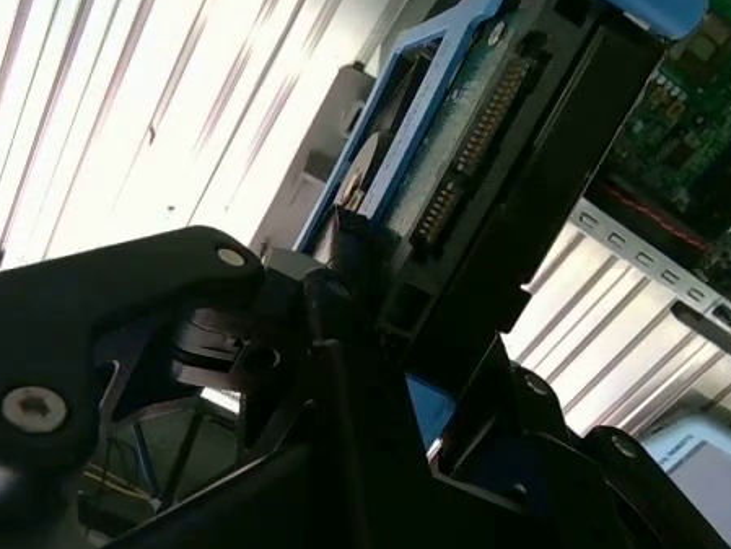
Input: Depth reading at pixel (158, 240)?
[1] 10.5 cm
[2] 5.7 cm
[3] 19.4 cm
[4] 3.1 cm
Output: 1
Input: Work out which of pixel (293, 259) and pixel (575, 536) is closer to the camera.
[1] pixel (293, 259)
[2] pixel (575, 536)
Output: 2
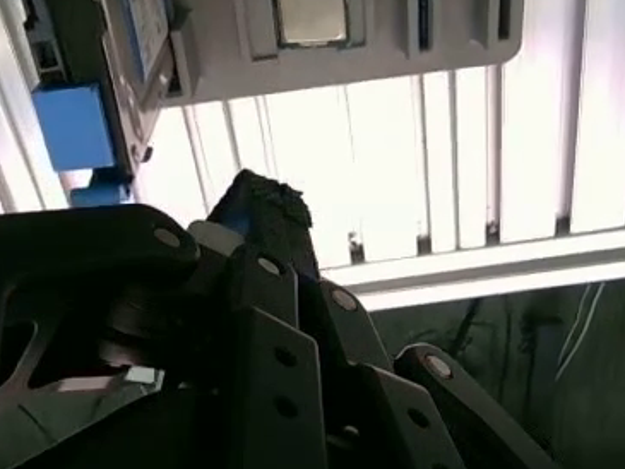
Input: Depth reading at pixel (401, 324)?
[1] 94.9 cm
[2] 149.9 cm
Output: 2
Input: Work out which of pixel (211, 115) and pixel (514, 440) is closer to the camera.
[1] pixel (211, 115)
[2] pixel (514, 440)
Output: 2
